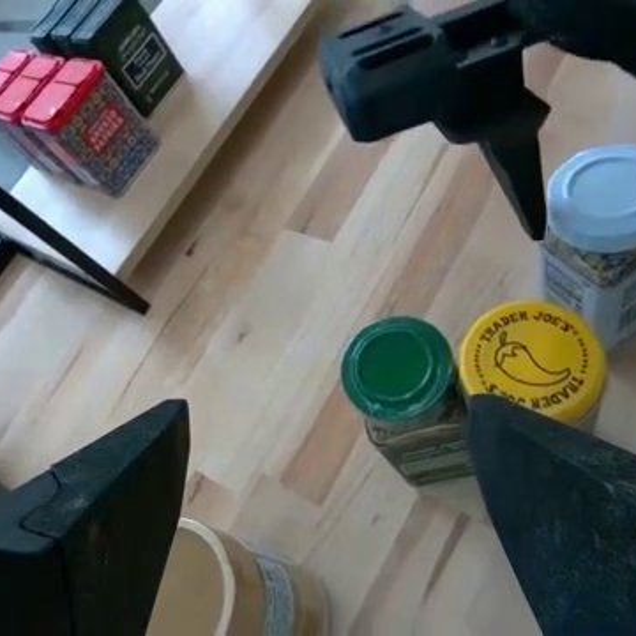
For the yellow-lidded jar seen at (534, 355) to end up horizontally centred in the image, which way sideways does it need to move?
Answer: left
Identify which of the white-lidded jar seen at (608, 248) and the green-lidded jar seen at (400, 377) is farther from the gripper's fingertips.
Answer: white-lidded jar
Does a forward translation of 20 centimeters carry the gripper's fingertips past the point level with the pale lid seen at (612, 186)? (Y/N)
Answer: Y
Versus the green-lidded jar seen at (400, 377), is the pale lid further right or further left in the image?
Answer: right
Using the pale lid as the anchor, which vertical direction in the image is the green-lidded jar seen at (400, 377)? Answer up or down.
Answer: down
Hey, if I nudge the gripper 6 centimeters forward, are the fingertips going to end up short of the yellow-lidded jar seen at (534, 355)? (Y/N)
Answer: Y
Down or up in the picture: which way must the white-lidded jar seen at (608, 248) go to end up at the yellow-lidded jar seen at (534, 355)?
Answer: down
